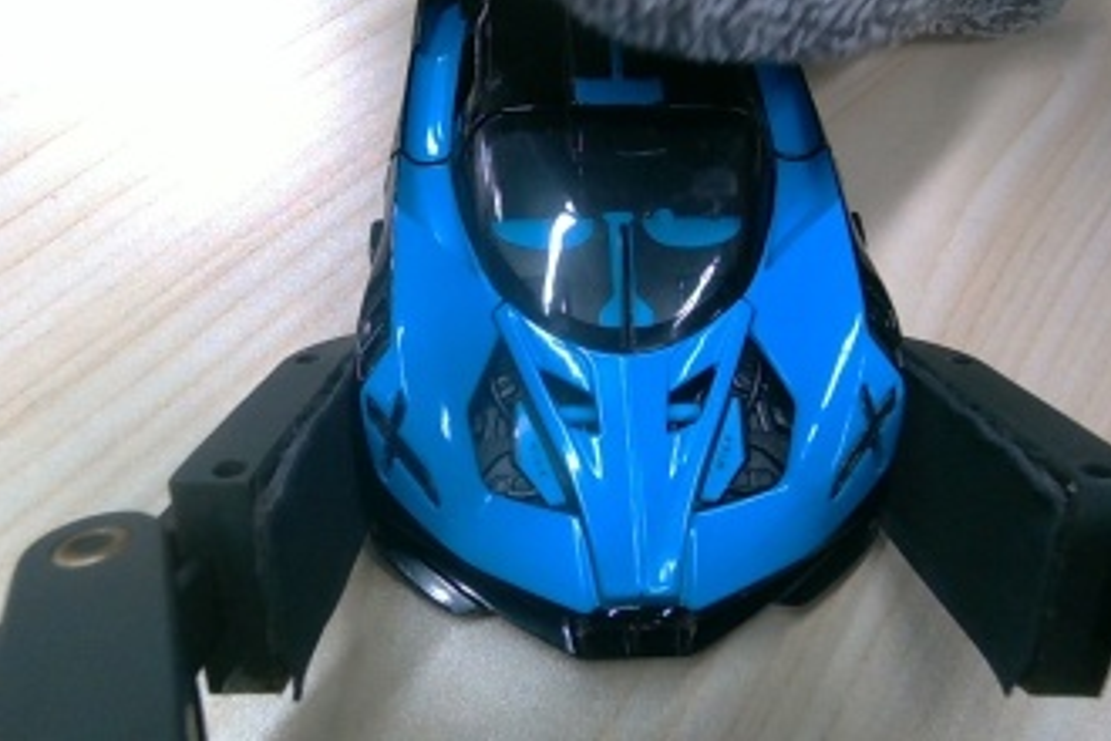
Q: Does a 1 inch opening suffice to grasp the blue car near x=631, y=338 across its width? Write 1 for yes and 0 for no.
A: 0
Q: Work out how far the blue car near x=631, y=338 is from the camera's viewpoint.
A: 8 centimeters.
